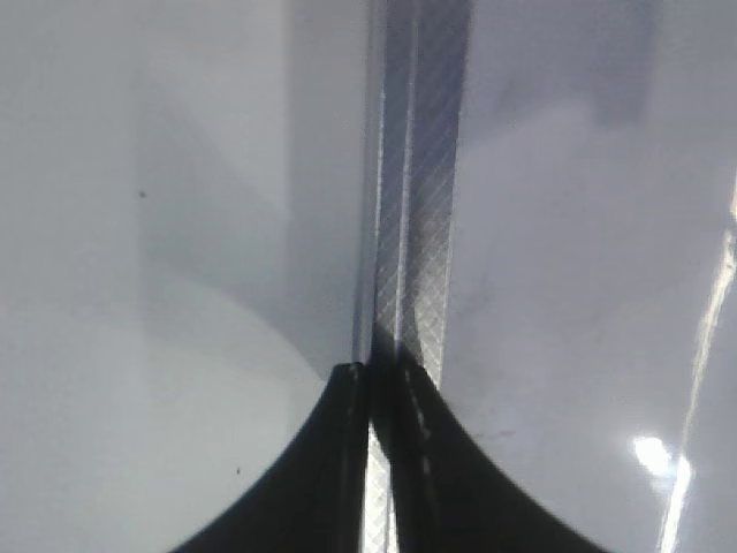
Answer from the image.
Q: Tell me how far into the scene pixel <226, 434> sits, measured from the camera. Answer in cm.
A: About 12.4 centimetres from the camera.
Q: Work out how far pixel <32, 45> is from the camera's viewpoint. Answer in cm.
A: Its depth is about 9.6 centimetres.
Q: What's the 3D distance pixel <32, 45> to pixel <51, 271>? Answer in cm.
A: ~4.1 centimetres
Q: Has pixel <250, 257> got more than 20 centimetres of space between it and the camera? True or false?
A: False
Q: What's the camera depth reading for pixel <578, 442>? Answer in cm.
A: It's roughly 12.9 centimetres from the lens.
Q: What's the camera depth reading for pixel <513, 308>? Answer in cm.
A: The camera is 11.8 centimetres from pixel <513, 308>.
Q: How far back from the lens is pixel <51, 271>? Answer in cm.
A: Looks like 10.9 centimetres.
